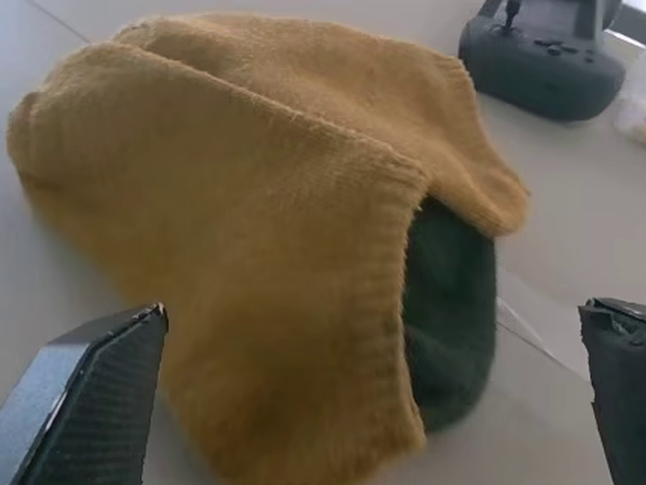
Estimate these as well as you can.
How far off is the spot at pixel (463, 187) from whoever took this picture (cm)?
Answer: 20.4 centimeters
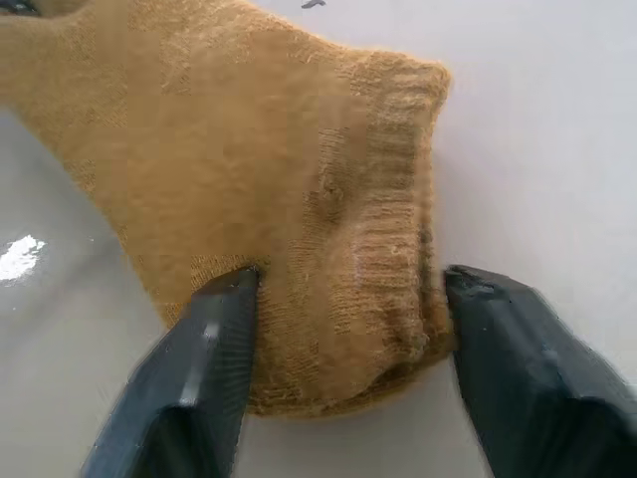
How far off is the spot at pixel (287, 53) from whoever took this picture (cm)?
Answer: 11.0 centimeters
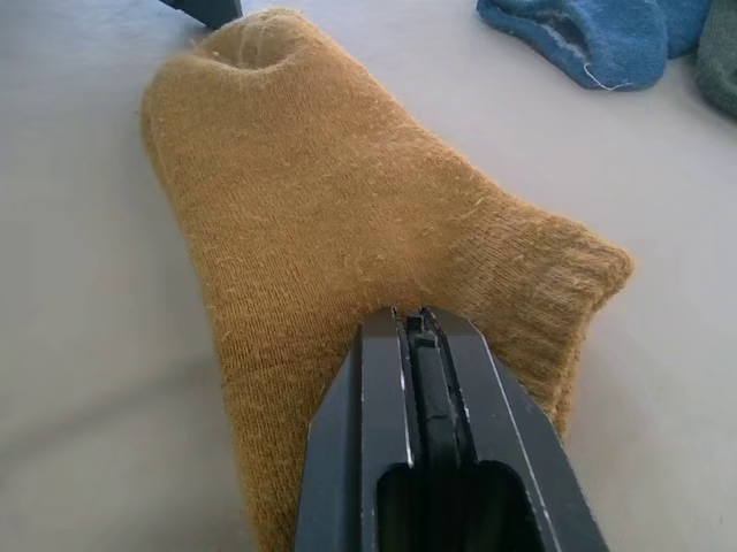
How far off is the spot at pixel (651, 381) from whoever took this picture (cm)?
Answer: 11.0 centimeters
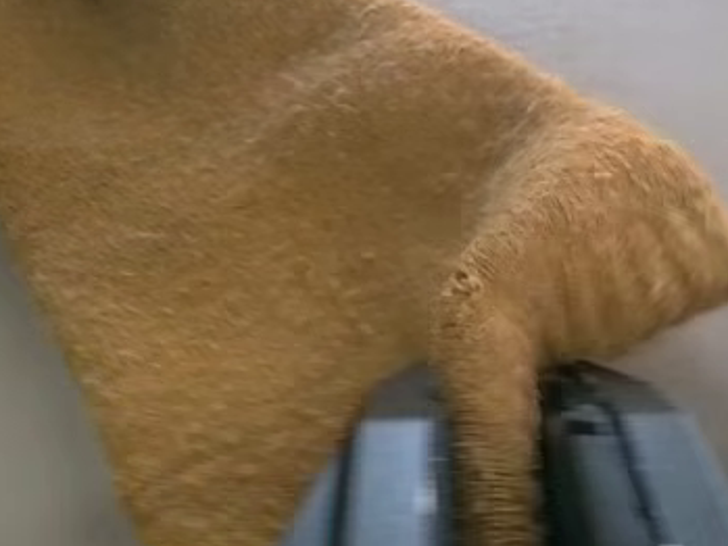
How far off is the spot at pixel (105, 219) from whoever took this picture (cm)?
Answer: 12.1 centimeters
